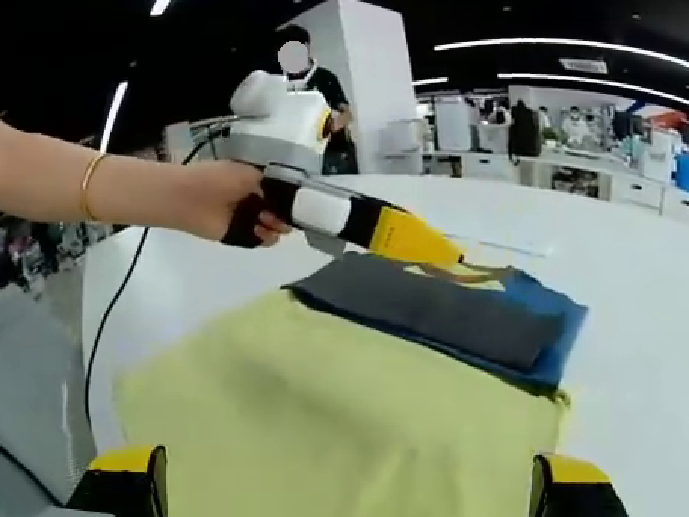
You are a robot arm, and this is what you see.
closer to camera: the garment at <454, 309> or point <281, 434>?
Point <281, 434> is nearer the lens.
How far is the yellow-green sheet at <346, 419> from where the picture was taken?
It's roughly 20.2 cm from the lens.
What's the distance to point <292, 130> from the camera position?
That's 20.8 cm.
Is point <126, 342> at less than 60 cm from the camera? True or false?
true
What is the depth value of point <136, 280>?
It's about 57.6 cm away.
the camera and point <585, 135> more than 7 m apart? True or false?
false
